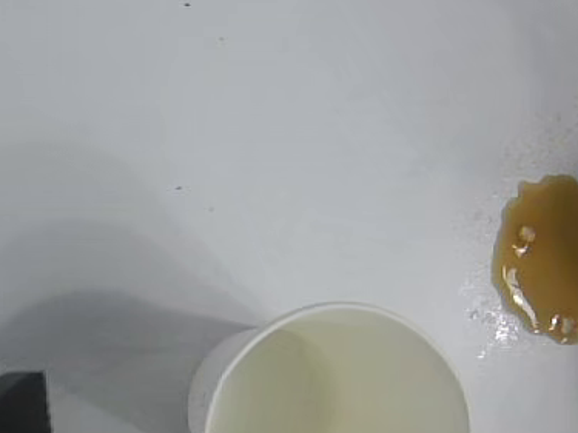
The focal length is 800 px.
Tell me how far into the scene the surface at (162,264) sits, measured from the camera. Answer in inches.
Around 9.9 inches.
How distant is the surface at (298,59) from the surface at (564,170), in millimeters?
Around 109 millimeters, point to point.
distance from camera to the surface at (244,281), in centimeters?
Close to 25.9 centimeters.
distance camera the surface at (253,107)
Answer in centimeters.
26.5 centimeters from the camera.
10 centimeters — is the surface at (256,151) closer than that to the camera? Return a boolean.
False
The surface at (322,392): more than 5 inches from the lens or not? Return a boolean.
True
